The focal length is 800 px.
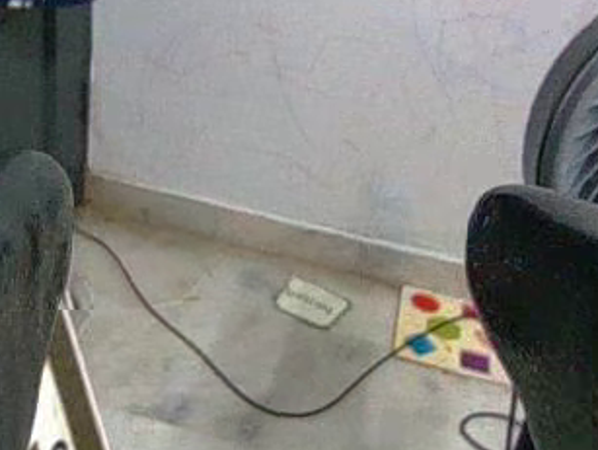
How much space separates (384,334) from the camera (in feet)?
4.529

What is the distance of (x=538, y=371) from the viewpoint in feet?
0.294

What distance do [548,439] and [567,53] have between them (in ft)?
1.733

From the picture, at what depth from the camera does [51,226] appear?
0.297 ft

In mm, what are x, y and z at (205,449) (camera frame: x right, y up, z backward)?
(-132, -307, -1111)

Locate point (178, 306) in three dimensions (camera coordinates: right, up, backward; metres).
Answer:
(-0.208, -0.138, -1.343)

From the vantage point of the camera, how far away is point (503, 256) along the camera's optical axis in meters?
0.099

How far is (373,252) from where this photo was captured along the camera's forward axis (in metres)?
1.483

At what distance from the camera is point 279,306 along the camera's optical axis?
1.391 metres

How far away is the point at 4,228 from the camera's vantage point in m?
0.076

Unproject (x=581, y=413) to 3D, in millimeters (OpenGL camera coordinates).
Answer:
(27, -18, -80)

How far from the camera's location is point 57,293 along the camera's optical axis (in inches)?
3.81

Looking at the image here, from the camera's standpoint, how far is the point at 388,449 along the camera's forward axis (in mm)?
1176
